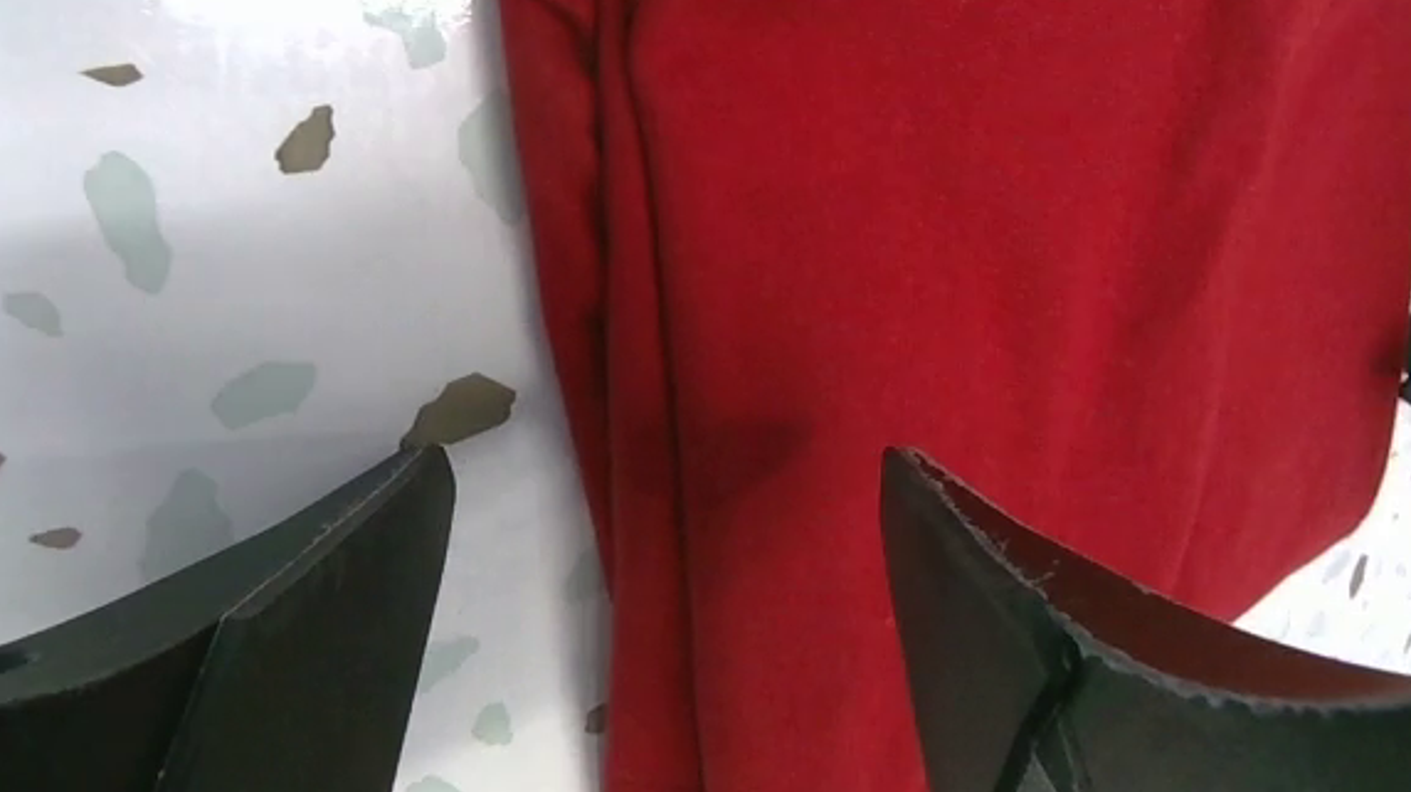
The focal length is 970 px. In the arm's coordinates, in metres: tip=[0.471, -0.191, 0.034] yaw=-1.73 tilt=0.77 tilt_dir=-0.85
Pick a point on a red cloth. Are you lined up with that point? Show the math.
Red cloth: pixel (970, 114)
Where the gripper would land, going straight down: (635, 446)
Gap right in the image ≈ 0.064 m
Gap up in the image ≈ 0.052 m
Image right, in the arm's axes = (cos(yaw), sin(yaw)) = (cos(-1.73), sin(-1.73)) = (-0.159, -0.987)
Image up, in the arm's axes = (-sin(yaw), cos(yaw)) = (0.987, -0.159)
Move = gap right × image right + gap up × image up = 0.064 × (-0.159, -0.987) + 0.052 × (0.987, -0.159) = (0.041, -0.071) m
Goal = tip + move = (0.471, -0.191) + (0.041, -0.071) = (0.512, -0.262) m
Length of the move = √(0.041² + (-0.071)²) = 0.082 m
Lined up (within 0.02 m)? 0.082 ≥ 0.02, so no
